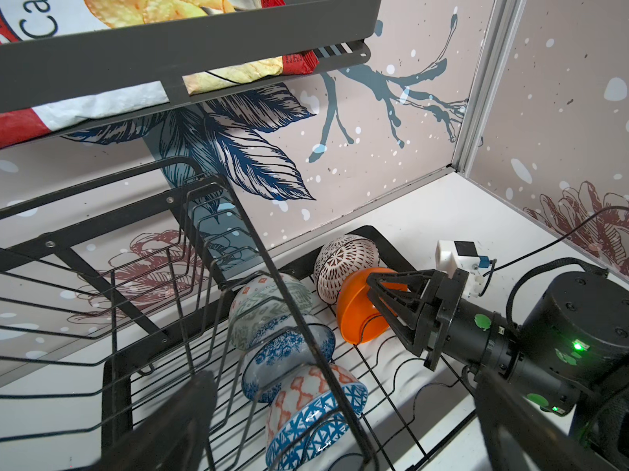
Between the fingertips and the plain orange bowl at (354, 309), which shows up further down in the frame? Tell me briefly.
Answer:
In the frame, the fingertips appear further down.
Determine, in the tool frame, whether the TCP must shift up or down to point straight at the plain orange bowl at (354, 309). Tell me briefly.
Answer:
It's down in the gripper's frame.
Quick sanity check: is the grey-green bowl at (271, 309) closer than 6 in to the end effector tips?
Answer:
no
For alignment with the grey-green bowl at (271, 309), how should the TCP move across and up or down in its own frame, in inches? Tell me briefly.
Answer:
Shift 3.4 in to the left and 5.6 in down.
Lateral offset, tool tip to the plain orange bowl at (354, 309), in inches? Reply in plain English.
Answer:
For the plain orange bowl at (354, 309): 0.8 in to the right.
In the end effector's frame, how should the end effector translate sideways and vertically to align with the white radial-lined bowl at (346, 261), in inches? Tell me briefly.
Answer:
Move 0.4 in to the right and 4.9 in down.
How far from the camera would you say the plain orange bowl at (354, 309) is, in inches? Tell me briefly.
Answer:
Maybe 14.1 in.
